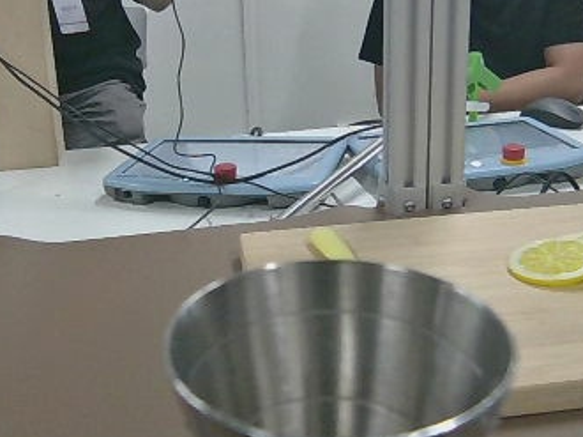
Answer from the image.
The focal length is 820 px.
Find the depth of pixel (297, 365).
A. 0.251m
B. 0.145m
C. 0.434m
B
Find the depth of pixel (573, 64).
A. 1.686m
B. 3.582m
A
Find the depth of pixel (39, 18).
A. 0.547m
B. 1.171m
B
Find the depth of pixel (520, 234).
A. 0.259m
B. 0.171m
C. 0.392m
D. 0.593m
D
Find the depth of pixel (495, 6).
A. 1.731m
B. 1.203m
A
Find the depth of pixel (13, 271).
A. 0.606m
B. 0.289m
A
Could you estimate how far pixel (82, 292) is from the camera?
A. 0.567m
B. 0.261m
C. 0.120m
A
